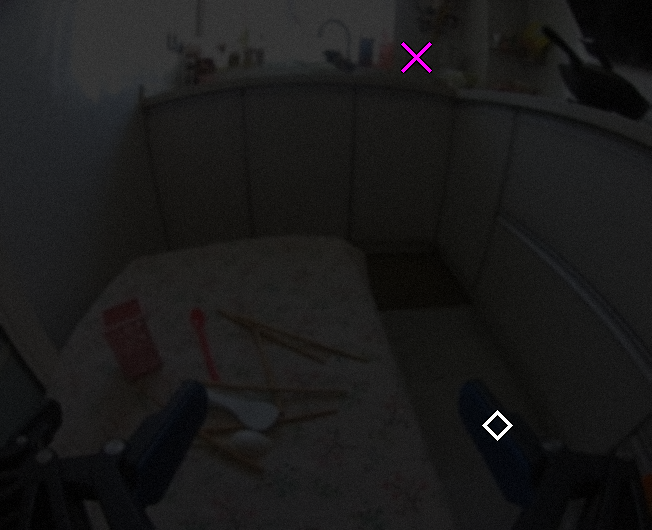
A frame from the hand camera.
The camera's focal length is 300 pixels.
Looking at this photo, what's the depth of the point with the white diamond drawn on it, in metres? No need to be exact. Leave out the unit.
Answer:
0.07
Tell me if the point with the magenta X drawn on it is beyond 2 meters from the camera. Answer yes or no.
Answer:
No.
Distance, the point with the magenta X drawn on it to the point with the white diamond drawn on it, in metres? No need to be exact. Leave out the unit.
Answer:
1.78
